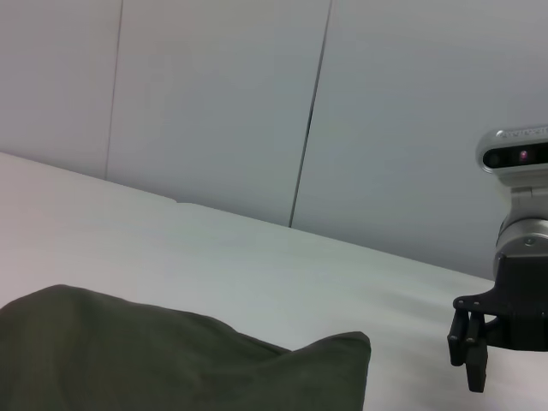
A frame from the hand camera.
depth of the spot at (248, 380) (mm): 346
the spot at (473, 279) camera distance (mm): 767
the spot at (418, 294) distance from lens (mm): 665
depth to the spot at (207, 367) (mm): 352
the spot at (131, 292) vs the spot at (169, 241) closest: spot at (131, 292)
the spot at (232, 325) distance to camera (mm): 490
